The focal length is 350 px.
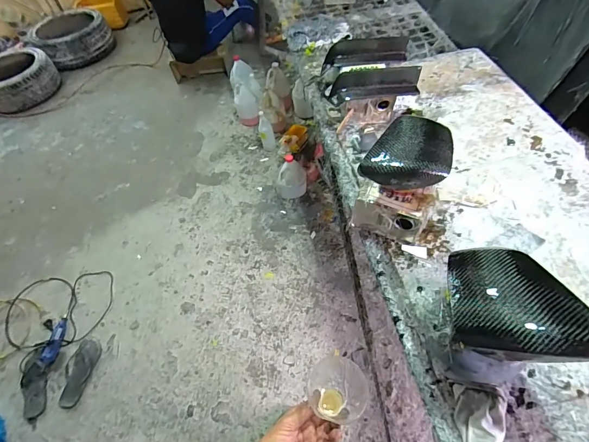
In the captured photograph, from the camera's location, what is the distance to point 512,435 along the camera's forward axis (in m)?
0.59

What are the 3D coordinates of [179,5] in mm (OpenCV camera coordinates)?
(-741, -1389, 2267)

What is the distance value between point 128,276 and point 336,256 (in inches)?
39.54

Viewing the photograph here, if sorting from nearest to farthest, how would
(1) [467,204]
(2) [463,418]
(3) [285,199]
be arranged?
(2) [463,418] < (1) [467,204] < (3) [285,199]

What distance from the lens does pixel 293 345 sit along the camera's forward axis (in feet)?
4.76

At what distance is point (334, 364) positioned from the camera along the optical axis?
138.6cm

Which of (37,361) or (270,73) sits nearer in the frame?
(37,361)

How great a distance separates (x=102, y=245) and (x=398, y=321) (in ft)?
5.38

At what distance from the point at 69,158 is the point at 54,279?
0.85 metres

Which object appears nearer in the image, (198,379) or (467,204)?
(467,204)

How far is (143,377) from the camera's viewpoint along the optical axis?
1.43 meters

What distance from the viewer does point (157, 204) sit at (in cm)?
195.9

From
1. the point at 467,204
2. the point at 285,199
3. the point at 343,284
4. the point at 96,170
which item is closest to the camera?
the point at 467,204

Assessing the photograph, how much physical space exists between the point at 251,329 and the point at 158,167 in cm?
118.2

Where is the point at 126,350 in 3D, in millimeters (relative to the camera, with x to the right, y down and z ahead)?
(-712, 548, 1491)

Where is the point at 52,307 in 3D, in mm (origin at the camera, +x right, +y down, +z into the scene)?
(-1121, 401, 1631)

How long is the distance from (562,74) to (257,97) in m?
1.55

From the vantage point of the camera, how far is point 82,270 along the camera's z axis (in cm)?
176.4

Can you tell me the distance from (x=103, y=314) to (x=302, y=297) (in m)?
0.91

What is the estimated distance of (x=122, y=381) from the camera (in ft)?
4.67

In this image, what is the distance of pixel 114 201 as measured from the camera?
6.566 ft

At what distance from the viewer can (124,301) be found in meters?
1.63

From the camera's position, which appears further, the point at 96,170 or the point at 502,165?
the point at 96,170
